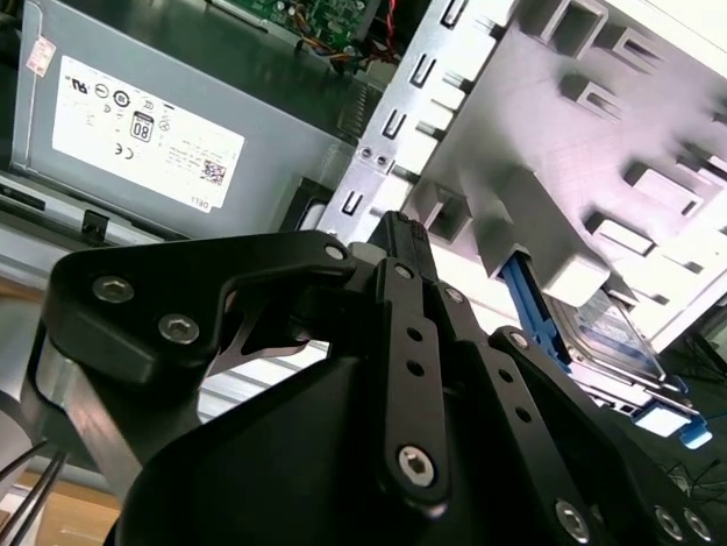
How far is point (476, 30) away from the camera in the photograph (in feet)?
1.023

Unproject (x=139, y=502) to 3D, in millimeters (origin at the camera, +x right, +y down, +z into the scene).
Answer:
(-26, 27, 53)

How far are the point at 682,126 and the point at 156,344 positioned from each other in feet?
1.292

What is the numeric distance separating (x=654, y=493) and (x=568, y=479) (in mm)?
23

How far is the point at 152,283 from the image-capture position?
8.1cm

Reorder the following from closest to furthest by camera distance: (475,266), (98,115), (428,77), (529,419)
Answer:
(529,419)
(428,77)
(98,115)
(475,266)

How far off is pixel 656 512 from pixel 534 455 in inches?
1.00

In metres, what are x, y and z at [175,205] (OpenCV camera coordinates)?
(-0.089, -0.032, 0.216)

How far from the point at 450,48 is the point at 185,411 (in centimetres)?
14.8

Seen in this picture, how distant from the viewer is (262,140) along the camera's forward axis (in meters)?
0.198

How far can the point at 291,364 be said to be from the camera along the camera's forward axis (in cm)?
47.1

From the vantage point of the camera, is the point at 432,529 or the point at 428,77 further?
the point at 428,77

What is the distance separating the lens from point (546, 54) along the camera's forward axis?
313mm

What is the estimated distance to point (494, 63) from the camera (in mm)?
318

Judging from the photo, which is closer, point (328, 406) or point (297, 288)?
point (328, 406)

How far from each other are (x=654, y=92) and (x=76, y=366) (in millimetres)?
383

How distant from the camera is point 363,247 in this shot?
0.452ft

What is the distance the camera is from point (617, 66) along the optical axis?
313mm

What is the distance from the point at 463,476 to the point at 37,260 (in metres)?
0.478

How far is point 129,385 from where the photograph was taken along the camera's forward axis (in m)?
0.072

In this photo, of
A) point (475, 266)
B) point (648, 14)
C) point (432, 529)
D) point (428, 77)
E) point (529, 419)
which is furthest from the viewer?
point (475, 266)

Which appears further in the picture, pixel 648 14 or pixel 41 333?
pixel 648 14

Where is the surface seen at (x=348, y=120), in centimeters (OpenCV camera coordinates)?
(-0.7, -7.5, 22.6)
